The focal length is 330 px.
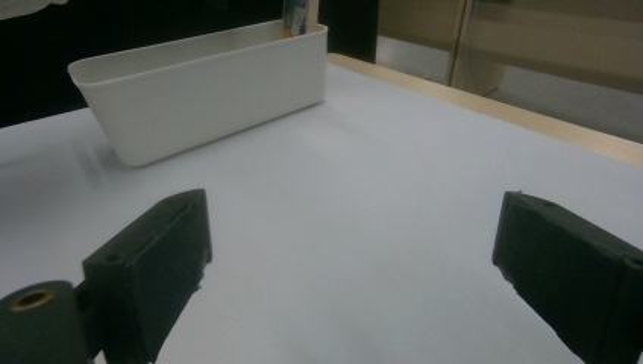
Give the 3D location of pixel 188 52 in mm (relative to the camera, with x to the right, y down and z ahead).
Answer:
(-161, -158, 401)

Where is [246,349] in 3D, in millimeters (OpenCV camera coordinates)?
(-43, 96, 189)

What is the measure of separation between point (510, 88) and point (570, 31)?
0.858 m

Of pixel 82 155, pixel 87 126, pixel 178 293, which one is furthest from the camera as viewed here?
pixel 87 126

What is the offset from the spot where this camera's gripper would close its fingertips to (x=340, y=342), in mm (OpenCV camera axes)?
(3, 86, 78)

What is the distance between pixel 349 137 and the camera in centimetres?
37.5

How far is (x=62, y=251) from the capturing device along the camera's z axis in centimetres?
25.4

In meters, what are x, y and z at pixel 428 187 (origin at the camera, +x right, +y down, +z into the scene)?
(0.097, 0.005, 0.299)

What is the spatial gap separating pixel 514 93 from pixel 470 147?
2080 mm

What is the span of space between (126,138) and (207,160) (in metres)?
0.077

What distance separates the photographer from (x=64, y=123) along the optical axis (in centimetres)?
43.1

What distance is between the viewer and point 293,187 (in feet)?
1.007

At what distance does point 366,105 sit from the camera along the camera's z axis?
0.440m

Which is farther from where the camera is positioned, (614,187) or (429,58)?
(429,58)

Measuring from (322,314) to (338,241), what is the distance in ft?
0.201

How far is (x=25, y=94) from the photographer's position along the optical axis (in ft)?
1.874

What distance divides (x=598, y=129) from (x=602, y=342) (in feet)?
6.978

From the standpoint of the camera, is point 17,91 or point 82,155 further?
point 17,91

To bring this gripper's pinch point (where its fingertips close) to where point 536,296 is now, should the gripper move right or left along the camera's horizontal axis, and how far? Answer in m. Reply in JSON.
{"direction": "right", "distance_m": 0.046}

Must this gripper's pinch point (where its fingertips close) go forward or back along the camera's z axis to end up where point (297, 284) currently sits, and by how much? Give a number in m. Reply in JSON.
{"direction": "forward", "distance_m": 0.111}

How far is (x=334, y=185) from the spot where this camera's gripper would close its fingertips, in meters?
0.194

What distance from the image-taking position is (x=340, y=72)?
21.46 inches

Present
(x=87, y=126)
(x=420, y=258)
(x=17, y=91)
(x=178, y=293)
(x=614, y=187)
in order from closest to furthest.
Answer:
1. (x=178, y=293)
2. (x=420, y=258)
3. (x=614, y=187)
4. (x=87, y=126)
5. (x=17, y=91)

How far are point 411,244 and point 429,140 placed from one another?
15.9cm

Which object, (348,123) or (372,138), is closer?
(372,138)

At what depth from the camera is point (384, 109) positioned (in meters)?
0.427

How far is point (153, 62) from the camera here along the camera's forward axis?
38.1cm
